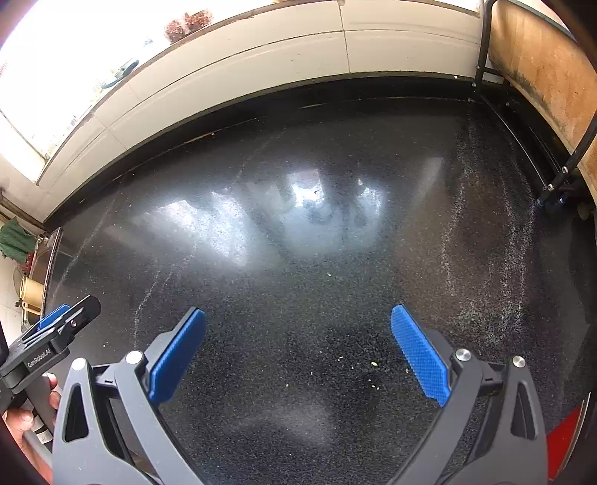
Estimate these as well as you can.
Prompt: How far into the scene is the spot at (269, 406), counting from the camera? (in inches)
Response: 8.4 in

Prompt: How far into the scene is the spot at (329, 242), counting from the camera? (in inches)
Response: 10.9 in

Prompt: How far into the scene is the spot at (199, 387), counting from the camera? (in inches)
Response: 9.3 in

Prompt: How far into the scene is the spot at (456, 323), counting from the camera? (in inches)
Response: 8.0 in

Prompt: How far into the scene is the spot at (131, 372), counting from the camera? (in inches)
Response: 2.2 in

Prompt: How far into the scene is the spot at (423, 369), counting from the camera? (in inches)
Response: 2.9 in

